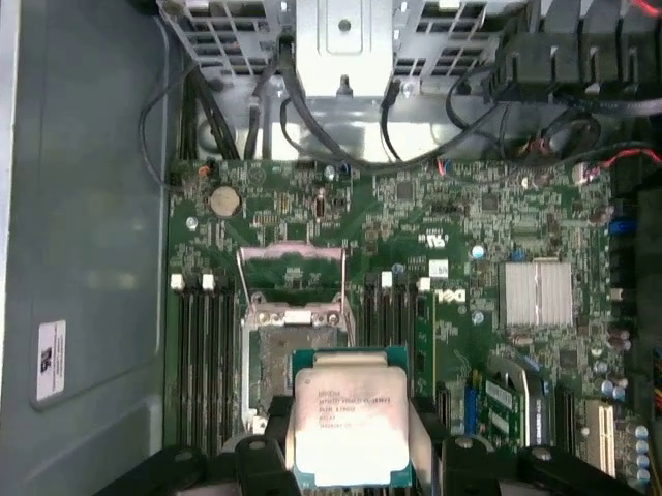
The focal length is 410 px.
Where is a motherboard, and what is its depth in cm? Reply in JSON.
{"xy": [474, 274], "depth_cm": 27.8}
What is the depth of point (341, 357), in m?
0.164
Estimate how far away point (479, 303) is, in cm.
27.6
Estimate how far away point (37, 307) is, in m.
0.155
